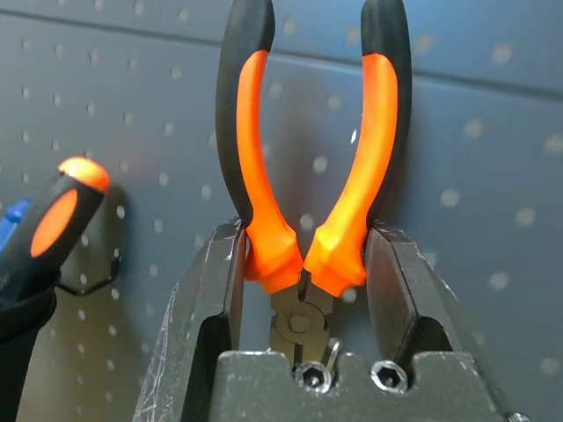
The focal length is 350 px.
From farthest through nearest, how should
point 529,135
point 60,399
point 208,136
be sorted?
point 60,399, point 208,136, point 529,135

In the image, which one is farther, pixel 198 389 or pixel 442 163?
pixel 442 163

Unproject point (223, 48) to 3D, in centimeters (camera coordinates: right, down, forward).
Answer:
(-1.6, -5.2, 10.9)

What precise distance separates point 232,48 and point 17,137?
0.17 metres

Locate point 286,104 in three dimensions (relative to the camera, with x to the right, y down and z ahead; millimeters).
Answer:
(5, -43, 139)

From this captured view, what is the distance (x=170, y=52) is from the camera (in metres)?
0.15

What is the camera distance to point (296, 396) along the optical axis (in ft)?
0.20

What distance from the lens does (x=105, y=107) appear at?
0.572ft

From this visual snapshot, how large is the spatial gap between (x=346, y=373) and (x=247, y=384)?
0.063ft

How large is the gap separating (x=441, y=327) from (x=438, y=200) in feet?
0.17

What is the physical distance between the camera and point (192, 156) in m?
0.16

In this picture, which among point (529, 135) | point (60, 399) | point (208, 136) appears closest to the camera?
point (529, 135)

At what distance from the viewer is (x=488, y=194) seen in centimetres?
11.6

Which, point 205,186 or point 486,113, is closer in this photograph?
point 486,113

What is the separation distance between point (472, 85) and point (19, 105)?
22.9 centimetres

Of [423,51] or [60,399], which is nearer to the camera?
[423,51]

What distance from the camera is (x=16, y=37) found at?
0.19 meters

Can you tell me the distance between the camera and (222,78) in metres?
0.11

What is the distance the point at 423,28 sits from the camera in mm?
117

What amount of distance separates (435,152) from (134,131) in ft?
0.45

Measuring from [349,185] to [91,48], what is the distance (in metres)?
0.15

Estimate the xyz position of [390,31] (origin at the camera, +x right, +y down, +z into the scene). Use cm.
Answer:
(3.6, -5.6, 10.5)

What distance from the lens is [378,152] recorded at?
0.12 m
